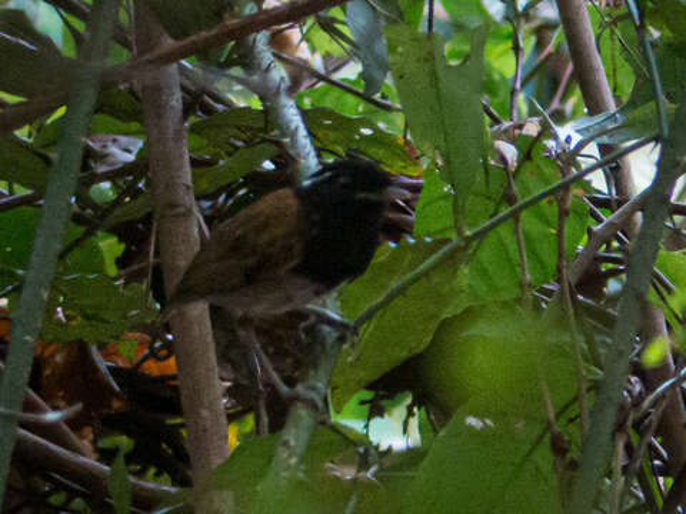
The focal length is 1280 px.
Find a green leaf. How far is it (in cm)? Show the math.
Pixel: (442, 103)
Endpoints: (408, 26), (460, 217)
Span in the image = √((460 - 408)² + (217 - 26)²) = 198 px
Actual span ≈ 8.6 cm
Depth = focal length · actual span / span in the image = 1280 · 8.6 / 198 = 55.6 cm
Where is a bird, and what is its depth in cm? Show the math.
Pixel: (289, 260)
Endpoints: (217, 354), (378, 166)
Span in the image = √((378 - 217)² + (354 - 166)²) = 248 px
Actual span ≈ 13.0 cm
Depth = focal length · actual span / span in the image = 1280 · 13.0 / 248 = 67.1 cm
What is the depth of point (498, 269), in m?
0.63
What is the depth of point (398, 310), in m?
0.58
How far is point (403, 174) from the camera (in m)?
0.78
